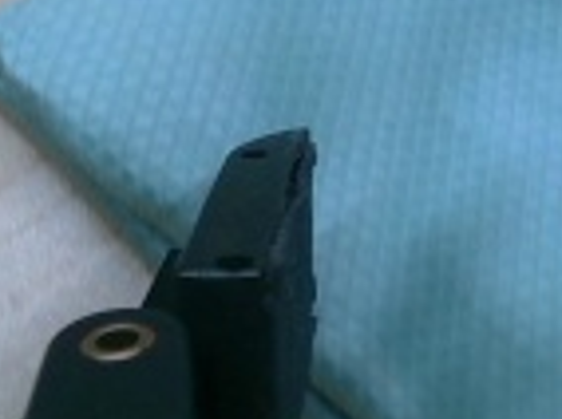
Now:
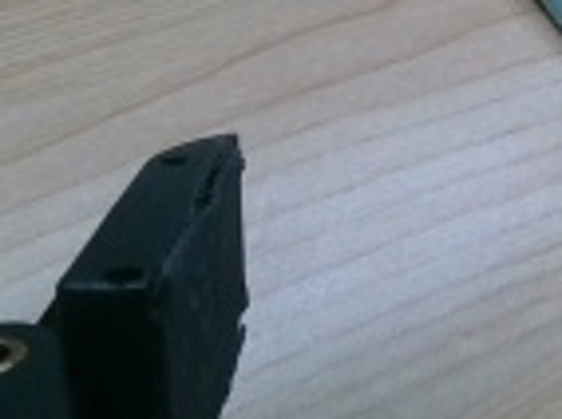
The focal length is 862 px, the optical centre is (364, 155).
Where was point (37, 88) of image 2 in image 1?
out of view
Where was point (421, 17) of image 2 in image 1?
out of view
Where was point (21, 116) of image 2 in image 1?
out of view
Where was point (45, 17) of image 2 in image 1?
out of view
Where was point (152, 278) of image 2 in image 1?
on the gripper
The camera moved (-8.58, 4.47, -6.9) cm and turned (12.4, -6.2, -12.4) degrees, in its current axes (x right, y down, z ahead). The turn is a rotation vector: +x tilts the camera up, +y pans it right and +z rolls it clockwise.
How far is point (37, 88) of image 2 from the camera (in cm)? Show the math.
Match in image 1: out of view, so can't triangulate
Depth by eye: about 16.4 cm
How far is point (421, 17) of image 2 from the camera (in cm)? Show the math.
Match in image 1: out of view, so can't triangulate
Depth by eye: about 19.3 cm
